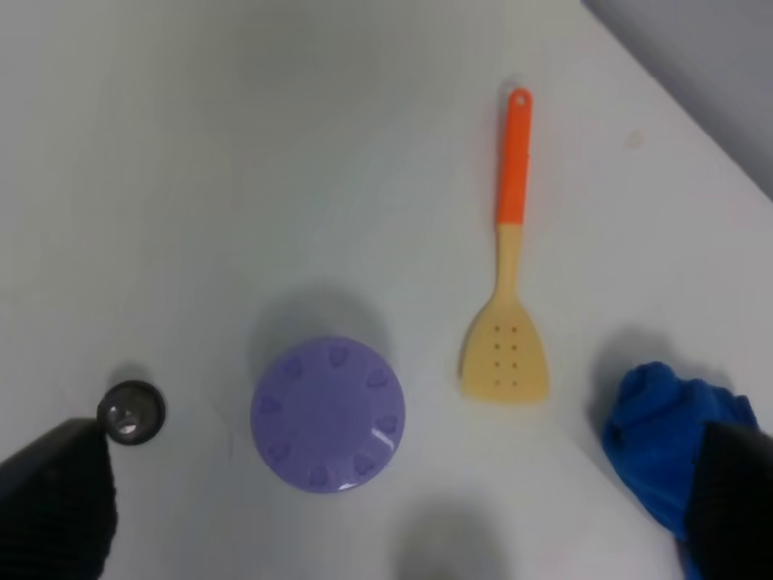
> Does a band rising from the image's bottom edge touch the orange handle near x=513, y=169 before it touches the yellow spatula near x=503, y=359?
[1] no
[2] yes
[1]
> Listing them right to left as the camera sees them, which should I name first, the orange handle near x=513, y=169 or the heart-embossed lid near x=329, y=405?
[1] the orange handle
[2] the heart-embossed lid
[1]
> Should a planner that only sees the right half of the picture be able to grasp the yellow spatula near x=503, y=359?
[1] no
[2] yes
[2]
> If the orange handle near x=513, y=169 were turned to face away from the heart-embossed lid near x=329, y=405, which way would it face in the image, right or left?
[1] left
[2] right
[2]
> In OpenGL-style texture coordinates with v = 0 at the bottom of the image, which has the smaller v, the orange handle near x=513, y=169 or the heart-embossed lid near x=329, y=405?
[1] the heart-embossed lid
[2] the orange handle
[1]
